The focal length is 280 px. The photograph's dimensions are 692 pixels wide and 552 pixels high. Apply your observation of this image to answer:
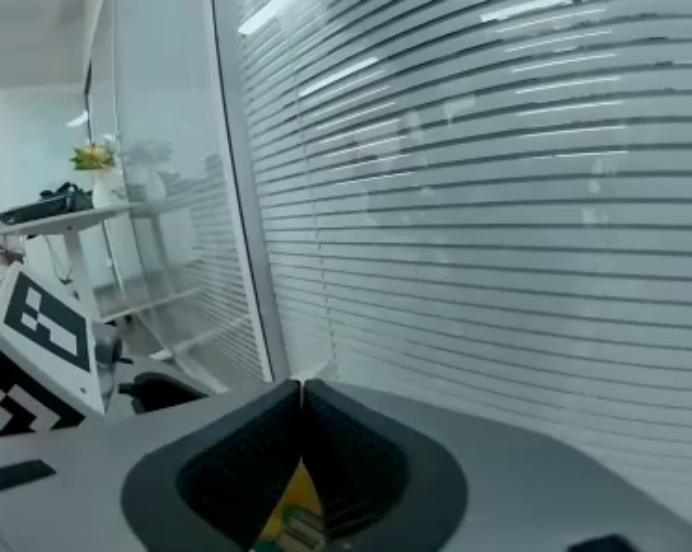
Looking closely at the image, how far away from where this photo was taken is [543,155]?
200mm

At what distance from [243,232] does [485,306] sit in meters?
0.39

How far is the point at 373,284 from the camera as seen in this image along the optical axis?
36.6cm

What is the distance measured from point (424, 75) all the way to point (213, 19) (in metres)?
0.39

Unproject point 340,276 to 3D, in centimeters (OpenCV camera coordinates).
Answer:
(-0.8, 0.2, 39.8)

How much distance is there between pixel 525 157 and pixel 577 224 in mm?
72

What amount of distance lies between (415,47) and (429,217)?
173 mm

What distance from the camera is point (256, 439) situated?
77 mm

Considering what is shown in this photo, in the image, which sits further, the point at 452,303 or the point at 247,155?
the point at 247,155

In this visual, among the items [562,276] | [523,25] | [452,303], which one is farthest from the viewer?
[452,303]

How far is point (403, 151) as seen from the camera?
0.27 meters

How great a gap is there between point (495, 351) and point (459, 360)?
0.151 ft

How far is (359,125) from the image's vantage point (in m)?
0.29

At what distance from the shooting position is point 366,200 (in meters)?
0.33

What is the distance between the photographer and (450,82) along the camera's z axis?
21.7 centimetres

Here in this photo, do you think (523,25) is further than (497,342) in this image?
No

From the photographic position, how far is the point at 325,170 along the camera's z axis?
0.34 m

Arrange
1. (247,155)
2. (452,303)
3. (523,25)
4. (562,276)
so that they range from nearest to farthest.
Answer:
1. (523,25)
2. (562,276)
3. (452,303)
4. (247,155)

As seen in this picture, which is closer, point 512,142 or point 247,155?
point 512,142

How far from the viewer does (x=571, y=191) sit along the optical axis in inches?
7.76

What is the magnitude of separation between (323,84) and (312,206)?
0.16 m

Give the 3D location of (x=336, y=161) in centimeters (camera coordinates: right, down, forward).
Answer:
(-1.0, -13.9, 32.4)

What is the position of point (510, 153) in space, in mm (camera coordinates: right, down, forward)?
(145, -101, 215)
